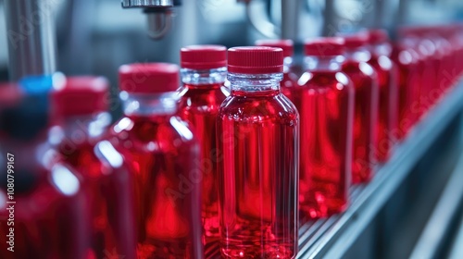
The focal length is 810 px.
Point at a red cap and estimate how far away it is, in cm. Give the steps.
Location: (149, 78)
Endpoints: (118, 77), (179, 76)
Span in pixels = sqrt((179 - 118)**2 + (77 - 76)**2) = 61 px
Real span ~ 4.0 cm
Distance = focal length * real span / span in pixels = 810 * 4.0 / 61 = 53.1 cm
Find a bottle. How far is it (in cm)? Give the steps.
Location: (205, 119)
Endpoints: (201, 45), (210, 241)
Span in pixels = sqrt((210 - 201)**2 + (241 - 45)**2) = 196 px
Real span ~ 15.7 cm
Distance = focal length * real span / span in pixels = 810 * 15.7 / 196 = 64.9 cm
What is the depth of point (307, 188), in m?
0.76
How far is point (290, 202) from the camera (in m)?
0.65
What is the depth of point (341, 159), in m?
0.78
